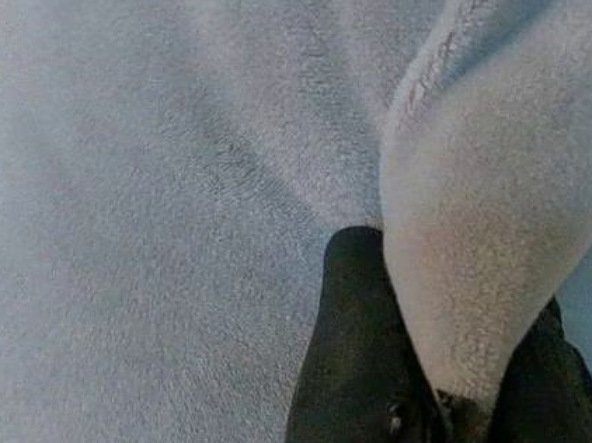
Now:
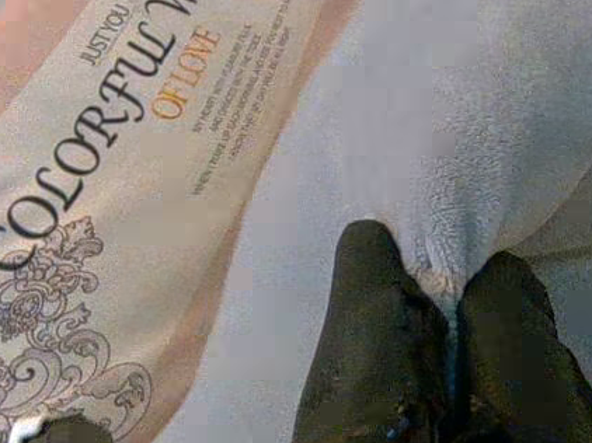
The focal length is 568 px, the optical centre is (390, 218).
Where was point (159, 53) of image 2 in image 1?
out of view
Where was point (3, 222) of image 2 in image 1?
out of view
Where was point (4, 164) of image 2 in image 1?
out of view
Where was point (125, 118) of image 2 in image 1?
out of view
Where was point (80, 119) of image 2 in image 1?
out of view
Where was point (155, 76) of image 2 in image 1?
out of view
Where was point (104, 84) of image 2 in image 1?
out of view
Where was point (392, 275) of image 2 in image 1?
on the gripper
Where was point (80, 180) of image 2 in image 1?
out of view
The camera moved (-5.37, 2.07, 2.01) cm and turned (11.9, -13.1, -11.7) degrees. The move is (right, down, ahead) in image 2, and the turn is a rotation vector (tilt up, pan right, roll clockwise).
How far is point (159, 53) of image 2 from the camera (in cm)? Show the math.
In image 1: out of view, so can't triangulate
Depth ≈ 77.9 cm
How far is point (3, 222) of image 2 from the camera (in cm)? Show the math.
In image 1: out of view, so can't triangulate
Depth ≈ 64.3 cm
